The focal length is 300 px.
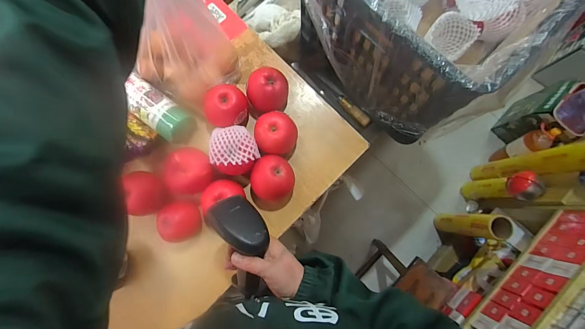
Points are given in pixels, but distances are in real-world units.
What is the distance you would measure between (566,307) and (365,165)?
2.789ft

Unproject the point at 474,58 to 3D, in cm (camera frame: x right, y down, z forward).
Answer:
(36.0, -21.0, 58.3)

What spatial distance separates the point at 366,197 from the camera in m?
1.44

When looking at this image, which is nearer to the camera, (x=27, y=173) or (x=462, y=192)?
(x=27, y=173)

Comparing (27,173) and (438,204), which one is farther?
(438,204)

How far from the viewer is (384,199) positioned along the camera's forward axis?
1.44 meters

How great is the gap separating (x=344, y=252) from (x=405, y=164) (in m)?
0.55

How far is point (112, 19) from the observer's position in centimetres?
27.2

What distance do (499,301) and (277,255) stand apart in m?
0.86

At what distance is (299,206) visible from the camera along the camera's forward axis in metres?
0.57

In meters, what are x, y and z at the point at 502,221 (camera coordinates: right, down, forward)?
(0.750, 0.204, 1.056)

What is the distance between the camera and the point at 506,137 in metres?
1.39

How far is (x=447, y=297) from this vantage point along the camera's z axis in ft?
3.40

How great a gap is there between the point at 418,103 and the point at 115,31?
46.8cm

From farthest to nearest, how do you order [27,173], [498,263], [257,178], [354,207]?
[354,207] > [498,263] > [257,178] > [27,173]

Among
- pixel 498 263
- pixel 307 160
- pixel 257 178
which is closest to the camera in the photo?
pixel 257 178

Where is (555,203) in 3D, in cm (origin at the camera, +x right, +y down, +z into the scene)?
(89.3, 13.1, 100.3)

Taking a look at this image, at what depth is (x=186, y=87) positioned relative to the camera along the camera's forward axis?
0.54 metres

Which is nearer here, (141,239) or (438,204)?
(141,239)

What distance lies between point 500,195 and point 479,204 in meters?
0.16

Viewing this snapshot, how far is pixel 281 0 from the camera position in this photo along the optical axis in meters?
0.71

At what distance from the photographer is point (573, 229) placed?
888 mm

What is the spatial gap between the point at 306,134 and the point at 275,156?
9.4cm
